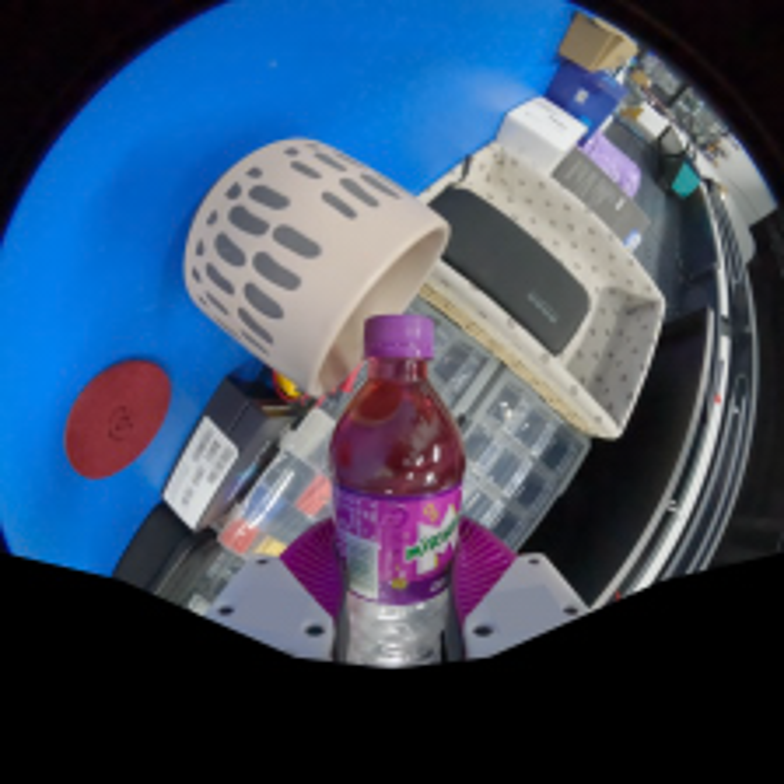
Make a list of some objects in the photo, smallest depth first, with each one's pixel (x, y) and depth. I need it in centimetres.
1. beige perforated basket: [299, 243]; 8.3 cm
2. black box: [236, 435]; 21.6 cm

